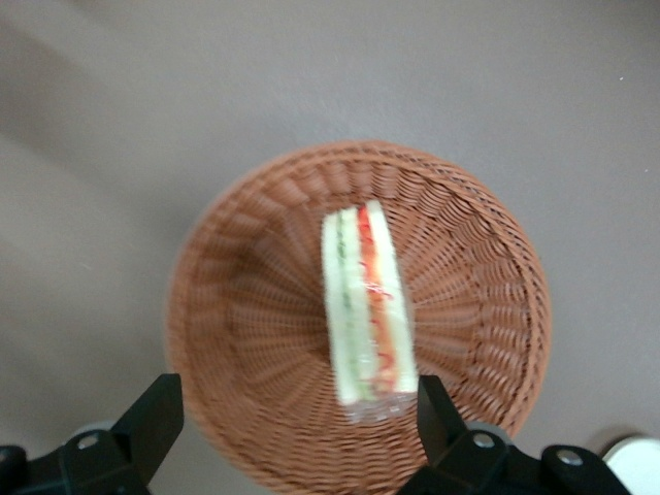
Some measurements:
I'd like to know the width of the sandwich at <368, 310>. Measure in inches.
2.1
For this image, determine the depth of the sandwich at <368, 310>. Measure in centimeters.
25.4
